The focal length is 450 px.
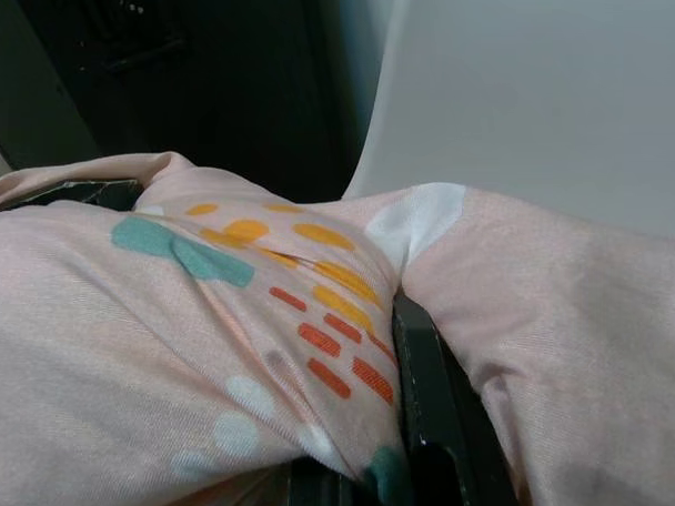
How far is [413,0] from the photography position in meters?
0.310

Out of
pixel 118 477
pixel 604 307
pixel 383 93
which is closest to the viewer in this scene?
pixel 118 477

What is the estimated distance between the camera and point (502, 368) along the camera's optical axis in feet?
0.231

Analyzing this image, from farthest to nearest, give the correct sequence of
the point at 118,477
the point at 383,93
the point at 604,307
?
1. the point at 383,93
2. the point at 604,307
3. the point at 118,477

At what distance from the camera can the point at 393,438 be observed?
0.212ft

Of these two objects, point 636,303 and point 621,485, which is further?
point 636,303

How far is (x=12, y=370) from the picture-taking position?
62 millimetres

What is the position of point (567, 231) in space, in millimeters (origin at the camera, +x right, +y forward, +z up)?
(49, 96, 5)

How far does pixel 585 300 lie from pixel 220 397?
0.217 feet

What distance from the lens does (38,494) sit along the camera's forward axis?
5.6cm

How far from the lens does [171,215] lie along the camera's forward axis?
100mm

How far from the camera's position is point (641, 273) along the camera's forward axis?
89 mm

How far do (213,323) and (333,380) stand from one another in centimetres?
1.9

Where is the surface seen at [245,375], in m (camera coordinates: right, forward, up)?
(-0.013, 0.062, -0.017)

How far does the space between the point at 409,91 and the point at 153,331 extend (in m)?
0.315

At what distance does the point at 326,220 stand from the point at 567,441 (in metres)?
0.072

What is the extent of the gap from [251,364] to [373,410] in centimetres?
1.9

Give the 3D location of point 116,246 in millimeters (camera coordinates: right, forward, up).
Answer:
(-37, 75, 1)

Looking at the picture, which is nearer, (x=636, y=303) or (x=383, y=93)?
(x=636, y=303)

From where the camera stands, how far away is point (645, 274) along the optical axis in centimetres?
8.9

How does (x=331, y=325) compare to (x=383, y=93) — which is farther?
(x=383, y=93)

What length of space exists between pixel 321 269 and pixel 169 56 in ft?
1.298

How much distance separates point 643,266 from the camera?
0.294 feet
